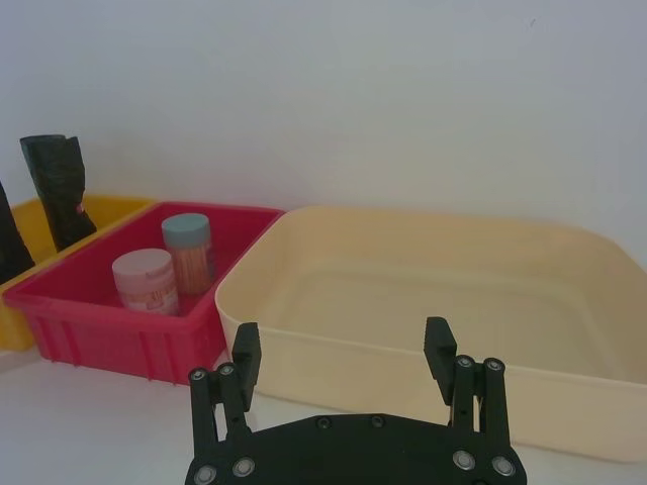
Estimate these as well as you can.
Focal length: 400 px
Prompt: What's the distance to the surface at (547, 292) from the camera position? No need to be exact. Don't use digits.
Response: forty-three centimetres

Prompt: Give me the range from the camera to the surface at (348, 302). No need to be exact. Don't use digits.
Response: forty-three centimetres

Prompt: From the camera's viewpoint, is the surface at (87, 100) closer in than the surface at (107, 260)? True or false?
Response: false

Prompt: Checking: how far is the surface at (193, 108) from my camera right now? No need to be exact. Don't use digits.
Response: forty-nine centimetres

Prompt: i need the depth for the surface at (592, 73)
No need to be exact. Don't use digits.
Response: thirty-six centimetres

